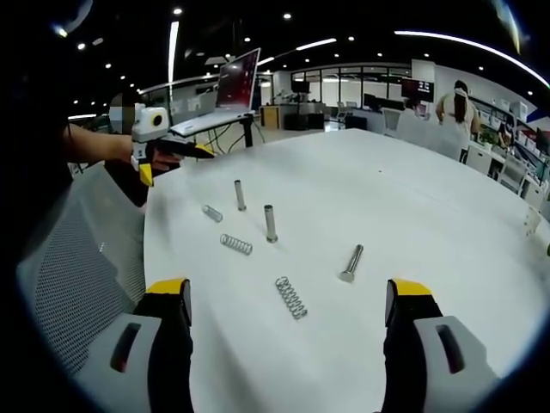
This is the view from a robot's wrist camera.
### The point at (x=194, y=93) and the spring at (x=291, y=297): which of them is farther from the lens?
The point at (x=194, y=93)

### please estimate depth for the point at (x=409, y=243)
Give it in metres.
Approximately 0.231 m

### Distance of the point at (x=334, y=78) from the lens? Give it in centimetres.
Approximately 483.1 cm

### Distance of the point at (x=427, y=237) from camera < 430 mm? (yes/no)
Yes

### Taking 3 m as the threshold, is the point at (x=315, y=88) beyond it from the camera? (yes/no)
Yes

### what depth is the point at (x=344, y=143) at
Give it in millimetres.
Approximately 738 mm

